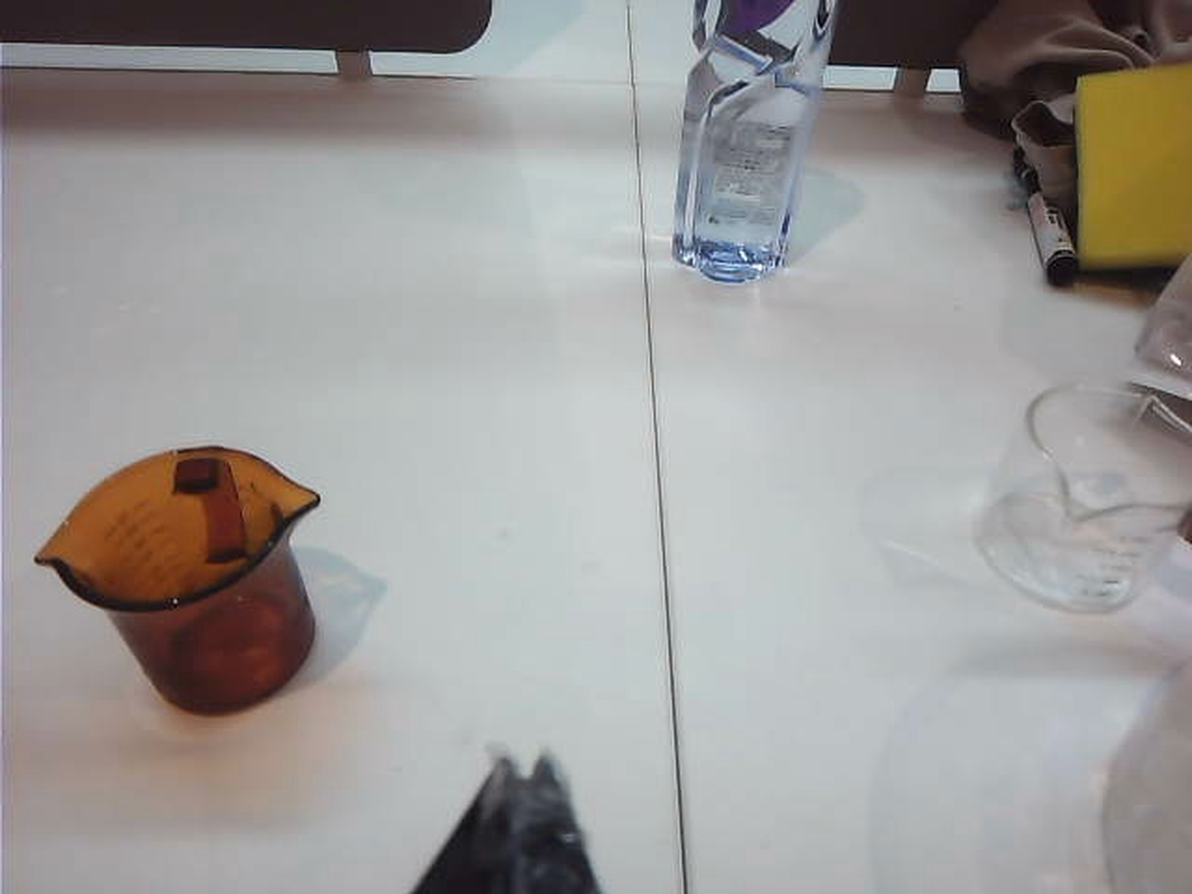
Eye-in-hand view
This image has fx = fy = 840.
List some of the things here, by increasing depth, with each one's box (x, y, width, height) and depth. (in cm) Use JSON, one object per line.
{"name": "amber glass beaker", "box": [35, 447, 285, 266], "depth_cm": 27.1}
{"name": "clear glass beaker", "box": [976, 384, 216, 229], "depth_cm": 33.9}
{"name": "clear plastic bottle", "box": [672, 0, 164, 281], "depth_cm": 37.9}
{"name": "yellow sponge", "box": [1077, 63, 115, 205], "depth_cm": 43.1}
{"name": "brown cloth", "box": [959, 0, 233, 218], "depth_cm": 52.3}

